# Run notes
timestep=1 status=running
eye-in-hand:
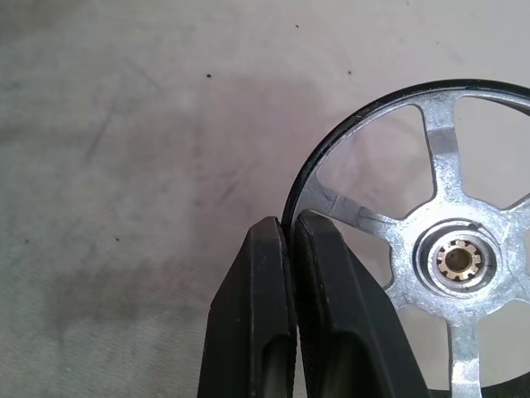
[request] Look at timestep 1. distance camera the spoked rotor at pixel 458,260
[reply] 9.6 centimeters
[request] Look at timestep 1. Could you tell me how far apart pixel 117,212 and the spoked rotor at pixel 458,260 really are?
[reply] 10.4 centimeters
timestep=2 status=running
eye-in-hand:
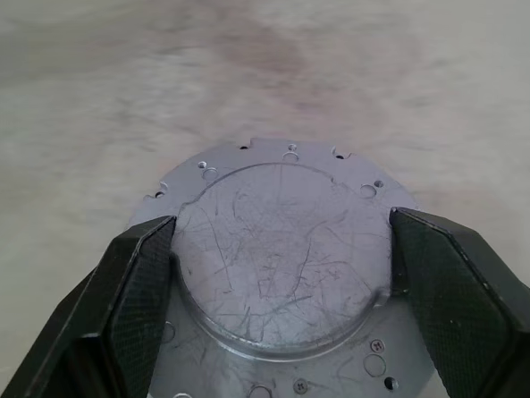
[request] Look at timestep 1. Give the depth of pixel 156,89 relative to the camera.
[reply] 13.4 centimeters
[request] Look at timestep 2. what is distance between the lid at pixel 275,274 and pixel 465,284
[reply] 4.3 centimeters
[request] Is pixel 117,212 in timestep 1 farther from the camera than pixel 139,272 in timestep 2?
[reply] yes
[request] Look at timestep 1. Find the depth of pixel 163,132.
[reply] 13.0 centimeters
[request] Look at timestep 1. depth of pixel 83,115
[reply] 12.2 centimeters
